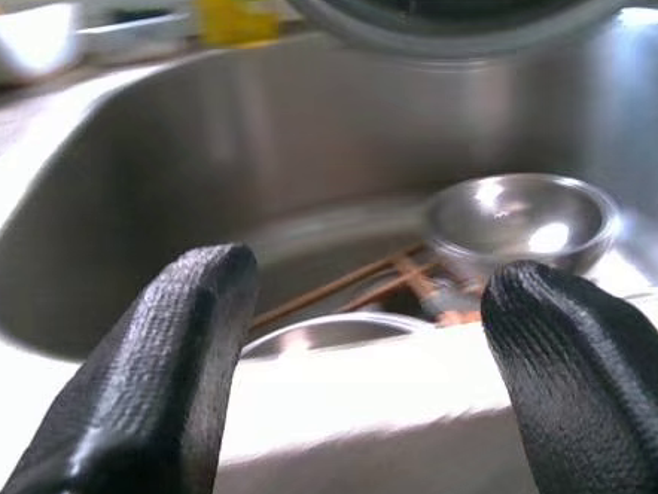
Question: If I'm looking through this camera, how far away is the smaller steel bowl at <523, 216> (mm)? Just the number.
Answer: 526

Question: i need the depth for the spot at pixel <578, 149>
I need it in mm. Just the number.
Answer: 536

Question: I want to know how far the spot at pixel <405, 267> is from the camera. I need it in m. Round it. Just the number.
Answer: 0.54

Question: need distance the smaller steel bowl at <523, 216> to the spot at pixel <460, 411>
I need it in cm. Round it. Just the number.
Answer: 43

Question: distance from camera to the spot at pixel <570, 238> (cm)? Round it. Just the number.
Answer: 49

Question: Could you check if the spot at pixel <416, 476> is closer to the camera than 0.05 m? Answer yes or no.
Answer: No

